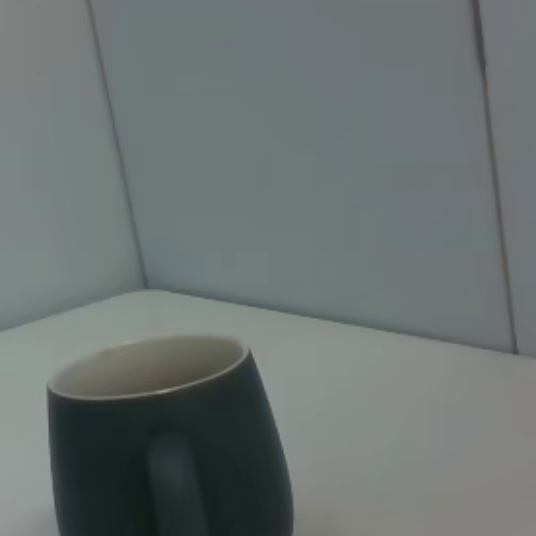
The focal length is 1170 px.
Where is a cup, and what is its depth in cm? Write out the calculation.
Position in the image: (171, 478)
Edge pixels: (54, 504), (283, 458)
Apparent span = √((283 − 54)² + (504 − 458)²) = 234 px
Real span ≈ 8.9 cm
Distance = focal length × real span / apparent span = 1170 × 8.9 / 234 = 44.5 cm
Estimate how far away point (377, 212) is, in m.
0.71
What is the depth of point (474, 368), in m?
0.64
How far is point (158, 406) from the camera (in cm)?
41.6
